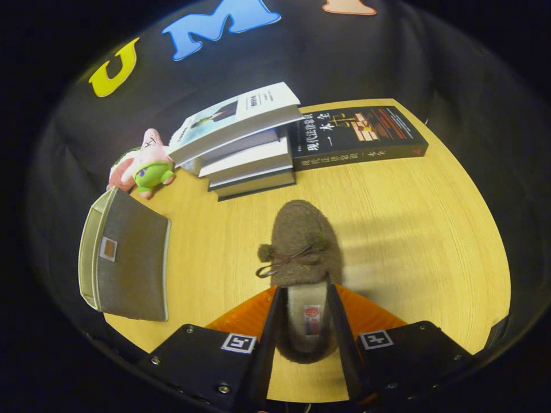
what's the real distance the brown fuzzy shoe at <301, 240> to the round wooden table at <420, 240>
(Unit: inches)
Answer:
7.0 inches
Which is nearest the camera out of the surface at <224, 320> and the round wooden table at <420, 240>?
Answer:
The surface at <224, 320>
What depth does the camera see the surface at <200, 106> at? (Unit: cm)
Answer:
51.6 centimeters
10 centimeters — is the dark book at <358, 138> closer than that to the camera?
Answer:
No
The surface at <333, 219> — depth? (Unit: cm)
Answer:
27.6 centimeters
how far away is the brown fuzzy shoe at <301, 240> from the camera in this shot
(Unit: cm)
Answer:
19.9 centimeters
